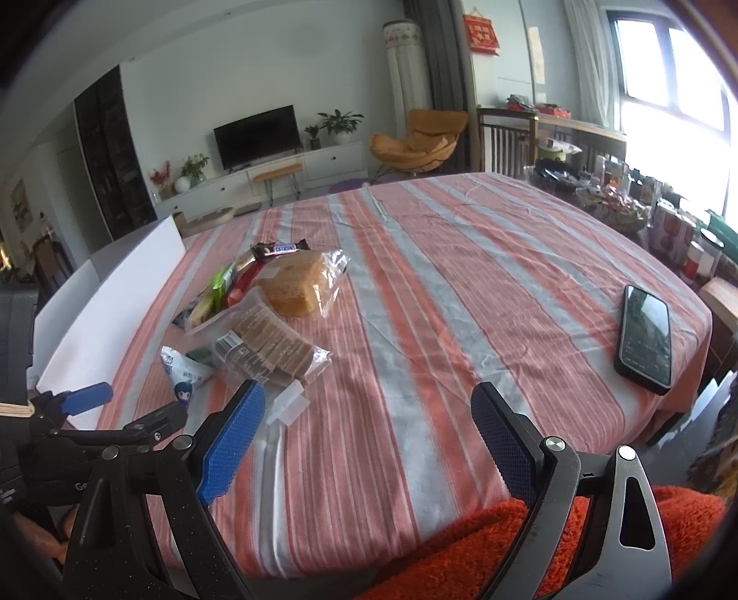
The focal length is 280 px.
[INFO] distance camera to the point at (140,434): 10.5 cm.
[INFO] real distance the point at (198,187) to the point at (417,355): 309.0 cm.
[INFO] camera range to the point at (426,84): 211.5 cm.
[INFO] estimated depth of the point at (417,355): 24.8 cm.
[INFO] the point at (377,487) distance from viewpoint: 16.1 cm.
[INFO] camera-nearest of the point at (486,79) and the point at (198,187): The point at (486,79).
